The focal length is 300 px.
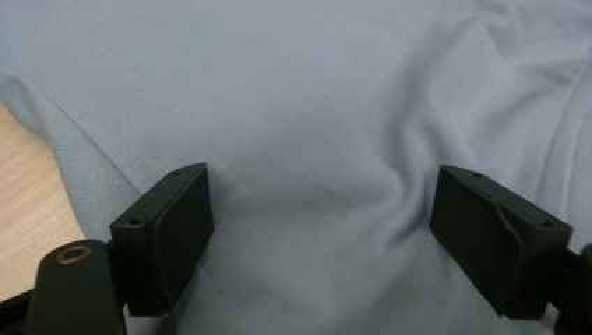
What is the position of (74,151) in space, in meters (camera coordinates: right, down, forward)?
(-0.080, -0.006, 0.109)

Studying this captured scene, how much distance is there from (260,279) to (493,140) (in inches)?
4.11

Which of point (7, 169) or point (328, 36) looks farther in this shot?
point (328, 36)

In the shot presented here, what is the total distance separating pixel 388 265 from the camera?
0.320ft

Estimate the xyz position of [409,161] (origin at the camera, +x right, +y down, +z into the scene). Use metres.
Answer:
(0.042, -0.002, 0.112)

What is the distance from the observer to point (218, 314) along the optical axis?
3.48 inches

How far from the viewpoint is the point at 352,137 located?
112 mm

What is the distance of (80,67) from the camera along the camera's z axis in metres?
0.125

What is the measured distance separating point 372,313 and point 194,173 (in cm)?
6.8

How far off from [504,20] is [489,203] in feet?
0.384

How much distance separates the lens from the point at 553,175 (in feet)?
0.380

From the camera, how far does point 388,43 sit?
5.63 inches

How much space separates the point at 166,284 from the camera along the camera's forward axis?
6.8 cm

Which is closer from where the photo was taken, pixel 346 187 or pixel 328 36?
pixel 346 187

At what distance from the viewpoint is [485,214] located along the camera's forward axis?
0.076m

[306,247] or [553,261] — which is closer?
[553,261]

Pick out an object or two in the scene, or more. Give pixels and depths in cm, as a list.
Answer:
- wrinkled blue cloth (314, 105): 11.3 cm

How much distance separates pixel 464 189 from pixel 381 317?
4.6 cm
